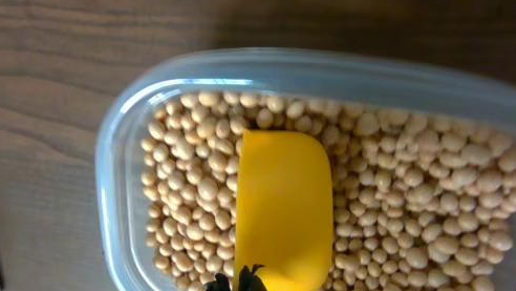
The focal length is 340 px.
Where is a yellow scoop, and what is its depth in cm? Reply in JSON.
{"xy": [284, 185], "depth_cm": 11.4}
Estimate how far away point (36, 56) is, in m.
0.195
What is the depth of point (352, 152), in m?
0.125
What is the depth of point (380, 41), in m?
0.151
